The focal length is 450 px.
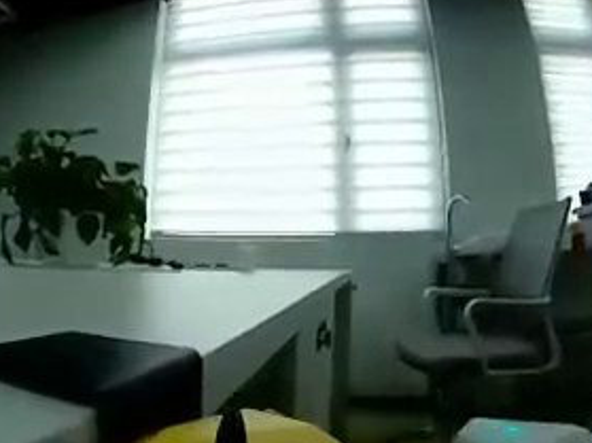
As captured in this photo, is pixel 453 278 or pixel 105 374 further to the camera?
pixel 453 278

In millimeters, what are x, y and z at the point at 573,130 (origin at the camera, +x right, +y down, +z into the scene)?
(1633, -488, 2197)

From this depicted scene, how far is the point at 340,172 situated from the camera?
7.881 feet

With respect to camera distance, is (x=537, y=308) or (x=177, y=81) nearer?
(x=537, y=308)

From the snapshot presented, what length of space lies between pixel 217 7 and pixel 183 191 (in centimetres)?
123.1

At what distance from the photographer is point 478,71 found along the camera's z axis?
91.00 inches

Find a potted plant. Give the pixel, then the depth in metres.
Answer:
[58,196], 0.871 metres

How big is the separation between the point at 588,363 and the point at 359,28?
2.201m

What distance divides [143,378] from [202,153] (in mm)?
2516

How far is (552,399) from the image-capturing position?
5.583 feet

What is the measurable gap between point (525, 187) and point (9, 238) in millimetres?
2329

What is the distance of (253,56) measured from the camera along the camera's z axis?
2.550 meters

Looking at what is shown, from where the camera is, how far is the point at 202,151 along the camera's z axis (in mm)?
2523

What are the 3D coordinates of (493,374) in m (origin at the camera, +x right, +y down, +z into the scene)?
(0.600, 0.455, 1.195)

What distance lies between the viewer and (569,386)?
1708mm

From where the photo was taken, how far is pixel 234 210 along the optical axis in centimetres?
245.8

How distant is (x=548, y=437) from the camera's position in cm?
12.0
